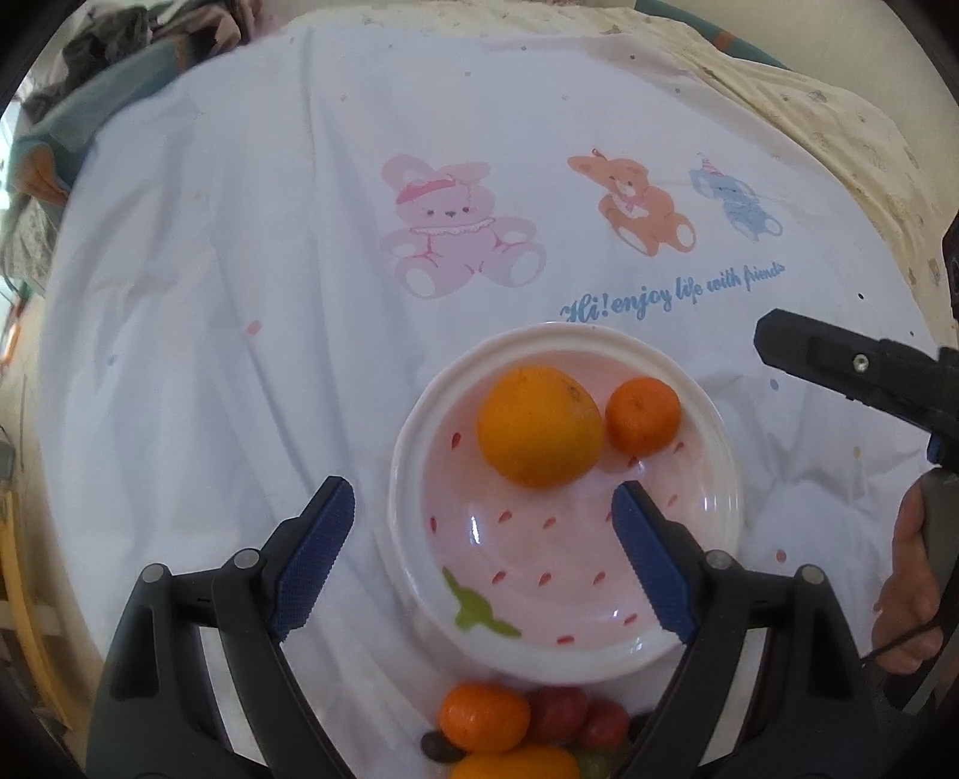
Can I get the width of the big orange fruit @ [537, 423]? About 2.4 inches.
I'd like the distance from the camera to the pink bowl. About 6.9 inches.
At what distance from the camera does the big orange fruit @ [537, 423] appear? About 6.4 inches.
